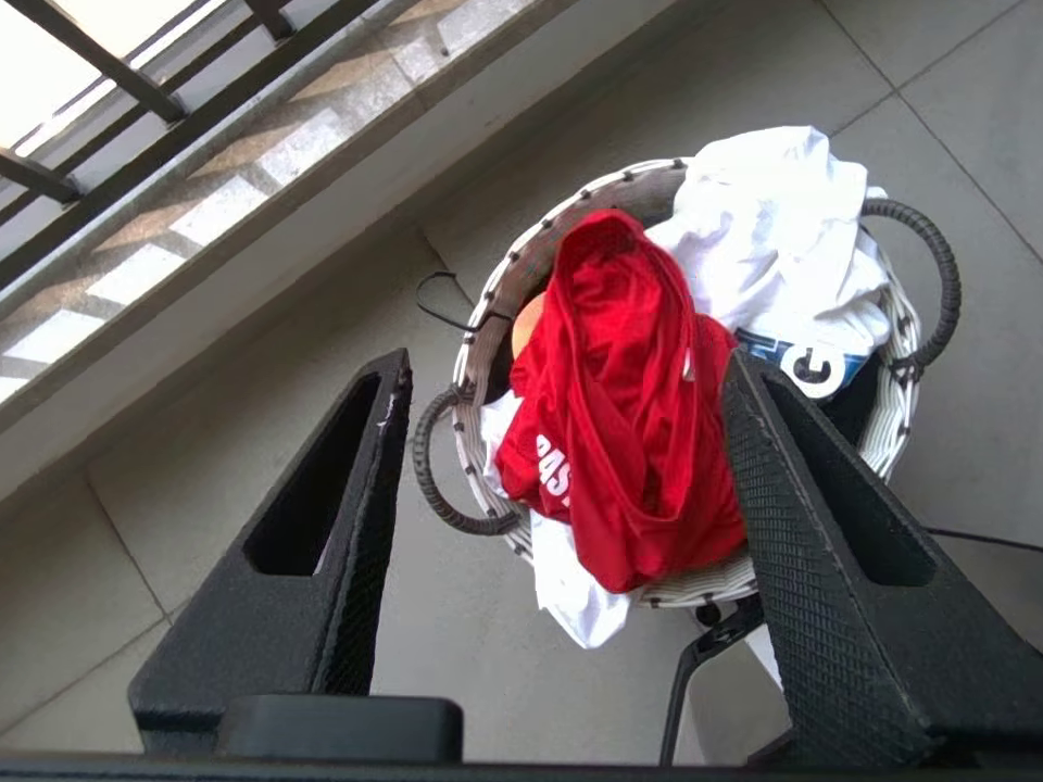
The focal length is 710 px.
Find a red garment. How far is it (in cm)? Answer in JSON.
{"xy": [613, 452], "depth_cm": 48.8}
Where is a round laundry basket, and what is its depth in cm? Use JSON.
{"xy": [637, 191], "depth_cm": 62.6}
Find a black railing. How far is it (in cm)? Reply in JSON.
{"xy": [48, 180], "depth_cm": 68.6}
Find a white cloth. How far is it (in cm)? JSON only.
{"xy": [583, 606], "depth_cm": 54.7}
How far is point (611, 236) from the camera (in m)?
0.57
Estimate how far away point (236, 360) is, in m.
1.04
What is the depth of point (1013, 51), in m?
0.89
